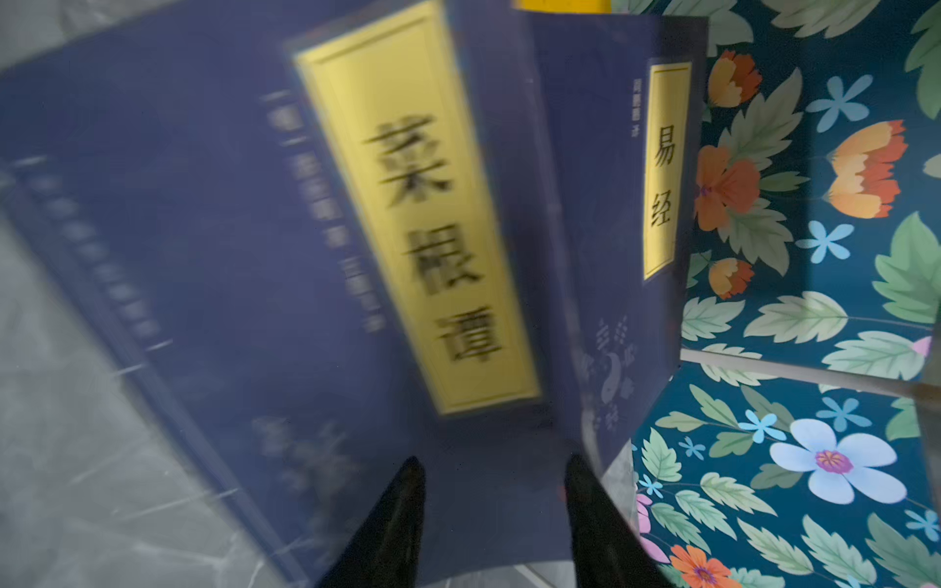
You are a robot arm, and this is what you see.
**From the camera's view, is my hand to the left of the book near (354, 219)?
A: No
B: Yes**
A

**is the yellow label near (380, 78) sitting to the left of the fingers?
A: No
B: Yes**
B

